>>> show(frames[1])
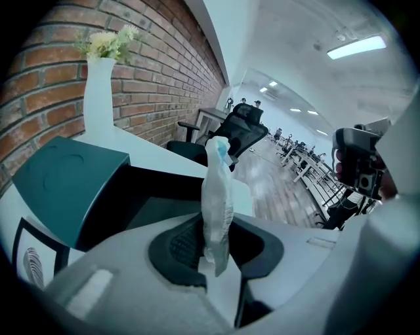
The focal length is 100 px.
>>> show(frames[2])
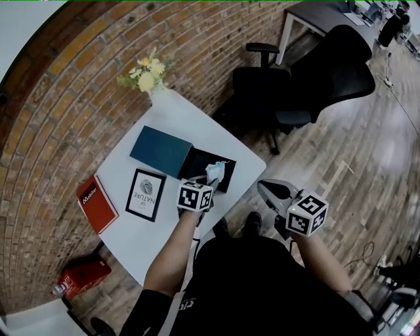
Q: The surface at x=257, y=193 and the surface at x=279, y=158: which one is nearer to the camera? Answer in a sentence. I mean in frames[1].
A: When the surface at x=257, y=193 and the surface at x=279, y=158 are compared by distance to the camera, the closer is the surface at x=257, y=193.
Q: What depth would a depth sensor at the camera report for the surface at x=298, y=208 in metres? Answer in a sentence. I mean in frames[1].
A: Looking through the camera, the surface at x=298, y=208 is about 1.5 m away.
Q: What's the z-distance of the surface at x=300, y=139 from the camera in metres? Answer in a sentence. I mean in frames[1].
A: Looking through the camera, the surface at x=300, y=139 is about 3.5 m away.
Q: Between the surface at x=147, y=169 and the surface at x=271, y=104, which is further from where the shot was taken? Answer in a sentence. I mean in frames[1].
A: Ranking the surface at x=271, y=104 and the surface at x=147, y=169 by depth, the farther comes out as the surface at x=271, y=104.
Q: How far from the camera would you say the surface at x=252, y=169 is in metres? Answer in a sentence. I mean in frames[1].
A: The picture puts the surface at x=252, y=169 at a depth of 2.1 m.
